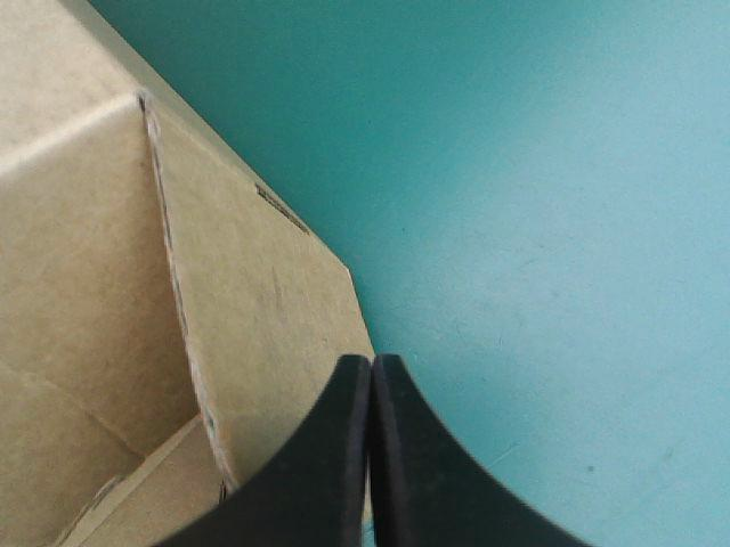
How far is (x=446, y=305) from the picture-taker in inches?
12.56

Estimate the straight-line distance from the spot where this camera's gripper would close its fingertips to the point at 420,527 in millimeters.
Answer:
60

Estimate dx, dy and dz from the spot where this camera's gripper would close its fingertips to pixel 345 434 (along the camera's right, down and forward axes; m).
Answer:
(-0.004, -0.004, -0.036)

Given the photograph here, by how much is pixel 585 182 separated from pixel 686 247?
0.203 feet

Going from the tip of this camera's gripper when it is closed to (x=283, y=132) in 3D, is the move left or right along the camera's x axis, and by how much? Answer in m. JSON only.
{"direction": "left", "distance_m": 0.052}

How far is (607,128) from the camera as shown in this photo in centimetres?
32.6

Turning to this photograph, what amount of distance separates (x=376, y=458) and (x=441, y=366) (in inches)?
8.77

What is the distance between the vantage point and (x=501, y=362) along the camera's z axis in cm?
30.8

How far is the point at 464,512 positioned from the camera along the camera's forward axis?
0.07 m

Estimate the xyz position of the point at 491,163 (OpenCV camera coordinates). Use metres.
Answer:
(0.075, -0.049, 0.333)

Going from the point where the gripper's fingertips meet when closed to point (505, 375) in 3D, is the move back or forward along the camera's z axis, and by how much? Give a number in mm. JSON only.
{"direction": "forward", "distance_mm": 184}

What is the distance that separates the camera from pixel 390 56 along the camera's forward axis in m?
0.36

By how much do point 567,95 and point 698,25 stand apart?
84 millimetres

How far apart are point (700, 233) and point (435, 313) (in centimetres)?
14.8

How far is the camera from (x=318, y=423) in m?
0.09

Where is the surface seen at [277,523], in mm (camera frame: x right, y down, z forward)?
(-9, 31, 63)

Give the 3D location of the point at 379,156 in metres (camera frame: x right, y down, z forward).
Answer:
(0.009, -0.055, 0.344)

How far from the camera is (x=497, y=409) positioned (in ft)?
0.99

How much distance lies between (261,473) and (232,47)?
0.35 metres

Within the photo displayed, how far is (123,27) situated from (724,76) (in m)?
0.38

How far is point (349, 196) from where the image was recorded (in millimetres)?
341

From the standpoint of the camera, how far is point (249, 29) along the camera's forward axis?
1.234 feet
